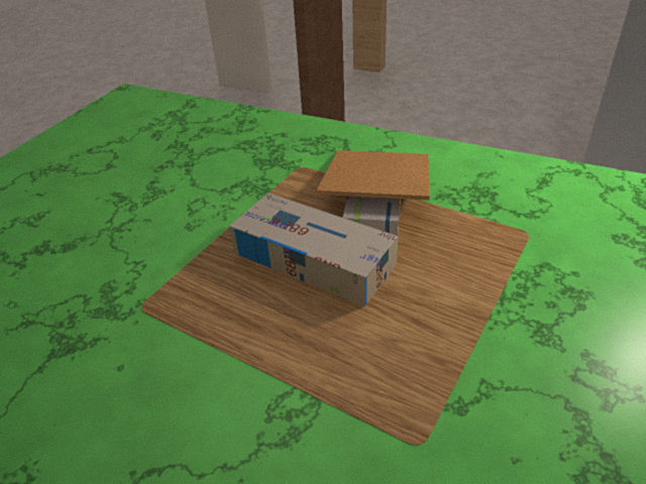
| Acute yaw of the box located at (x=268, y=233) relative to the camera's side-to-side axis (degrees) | 32 |
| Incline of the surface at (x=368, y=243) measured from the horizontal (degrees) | 0 |
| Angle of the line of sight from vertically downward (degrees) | 50 |
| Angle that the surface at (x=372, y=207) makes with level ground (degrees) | 0 |
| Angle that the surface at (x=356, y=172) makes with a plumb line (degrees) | 75 |
